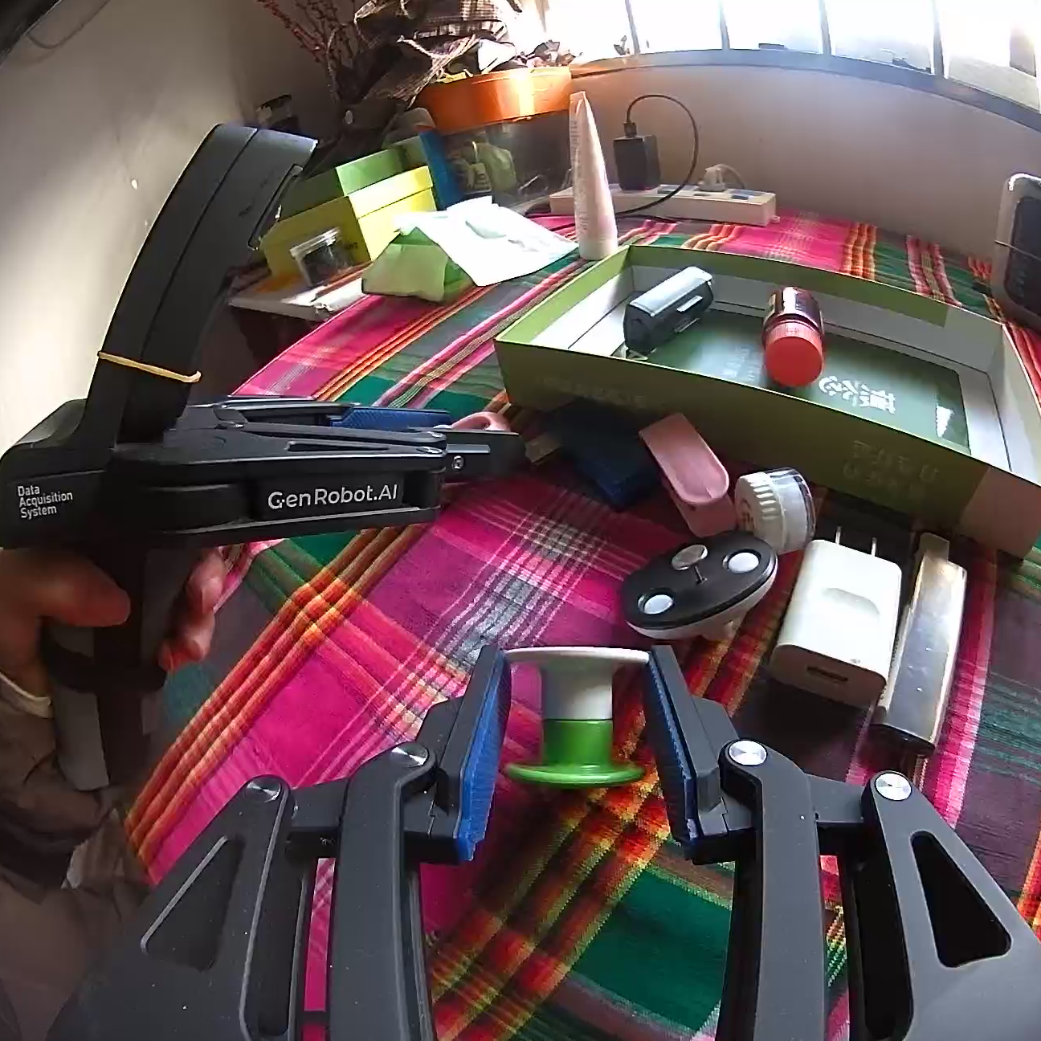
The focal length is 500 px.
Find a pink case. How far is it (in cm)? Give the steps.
Pixel: (696, 480)
Endpoints: (667, 488), (720, 462)
Apparent size = √((720 - 667)² + (488 - 462)²) = 59 px
True size ≈ 1.9 cm
Depth = focal length × true size / apparent size = 500 × 1.9 / 59 = 16.1 cm
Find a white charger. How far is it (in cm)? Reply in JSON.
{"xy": [835, 643], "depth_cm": 11.1}
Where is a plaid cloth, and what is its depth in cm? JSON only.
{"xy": [313, 691], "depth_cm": 14.6}
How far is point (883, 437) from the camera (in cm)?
13.9
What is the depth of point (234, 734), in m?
0.137
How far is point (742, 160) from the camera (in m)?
0.477
